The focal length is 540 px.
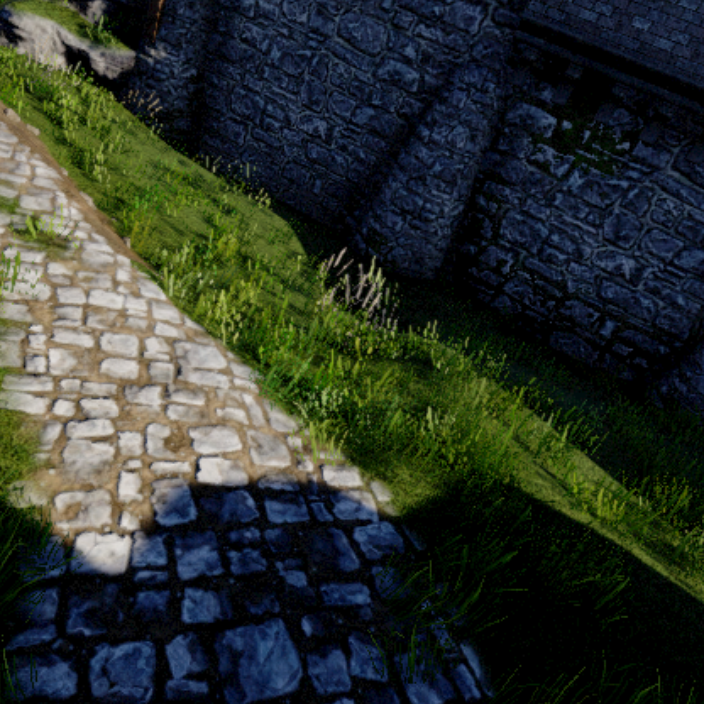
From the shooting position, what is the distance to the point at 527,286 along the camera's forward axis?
14.1 meters

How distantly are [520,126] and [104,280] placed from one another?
1063cm

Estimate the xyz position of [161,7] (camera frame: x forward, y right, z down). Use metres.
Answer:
(13.33, -5.13, -9.27)

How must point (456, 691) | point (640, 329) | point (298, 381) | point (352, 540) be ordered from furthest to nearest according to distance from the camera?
point (640, 329) → point (298, 381) → point (352, 540) → point (456, 691)

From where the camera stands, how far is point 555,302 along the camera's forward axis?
551 inches

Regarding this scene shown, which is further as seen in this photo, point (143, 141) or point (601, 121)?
point (143, 141)

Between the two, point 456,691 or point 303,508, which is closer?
point 456,691

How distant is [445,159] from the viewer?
12455 millimetres

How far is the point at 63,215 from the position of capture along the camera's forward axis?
20.2 ft

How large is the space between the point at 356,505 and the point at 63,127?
396 inches

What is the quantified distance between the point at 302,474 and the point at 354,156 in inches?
455

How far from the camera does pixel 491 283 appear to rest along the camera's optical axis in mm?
14404

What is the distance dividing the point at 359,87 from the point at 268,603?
512 inches

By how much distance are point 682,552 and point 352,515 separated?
12.4 feet

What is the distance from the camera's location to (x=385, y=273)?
13.2 metres

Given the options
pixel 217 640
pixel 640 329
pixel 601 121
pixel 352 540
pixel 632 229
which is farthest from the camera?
pixel 640 329

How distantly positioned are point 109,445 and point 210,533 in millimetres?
1007

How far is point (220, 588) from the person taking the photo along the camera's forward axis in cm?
355

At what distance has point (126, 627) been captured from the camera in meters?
3.16

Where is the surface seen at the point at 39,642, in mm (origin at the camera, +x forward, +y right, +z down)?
(2932, -1666, 1522)

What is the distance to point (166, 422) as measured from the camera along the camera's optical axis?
14.5ft

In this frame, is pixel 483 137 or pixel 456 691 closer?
pixel 456 691

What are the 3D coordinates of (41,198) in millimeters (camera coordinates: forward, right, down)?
(6222, -3821, -1887)
